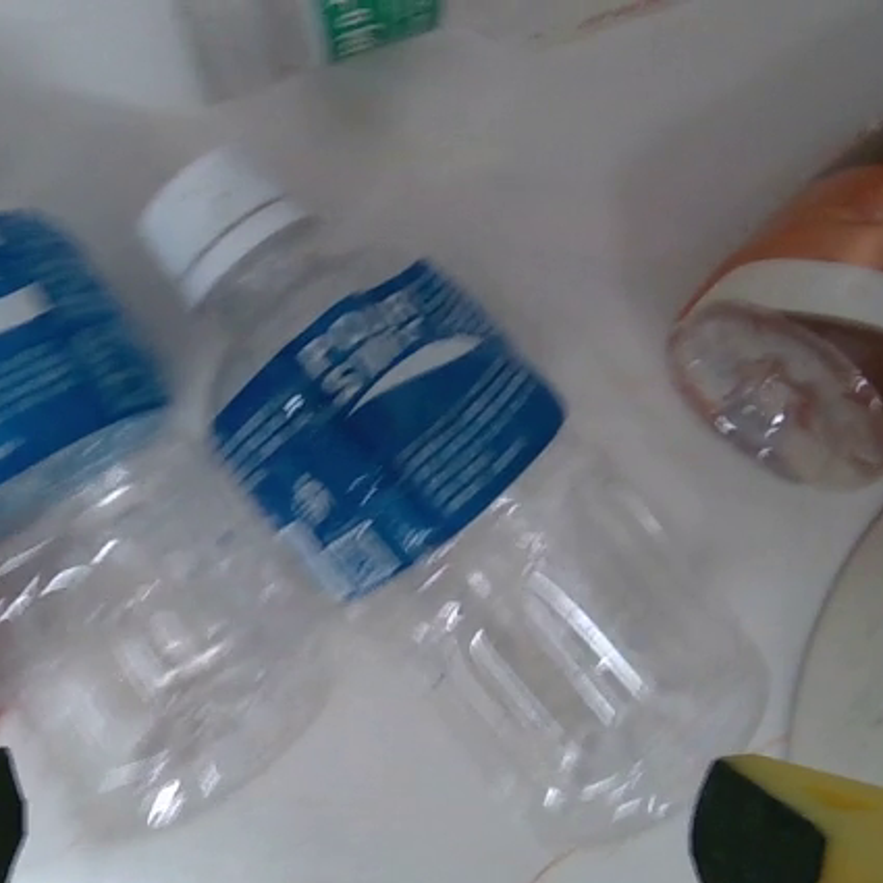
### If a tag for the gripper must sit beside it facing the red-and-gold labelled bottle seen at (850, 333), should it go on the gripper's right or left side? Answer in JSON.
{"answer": "right"}

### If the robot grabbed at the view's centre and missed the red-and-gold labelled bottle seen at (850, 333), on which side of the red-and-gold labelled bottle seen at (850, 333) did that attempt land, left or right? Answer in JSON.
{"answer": "left"}

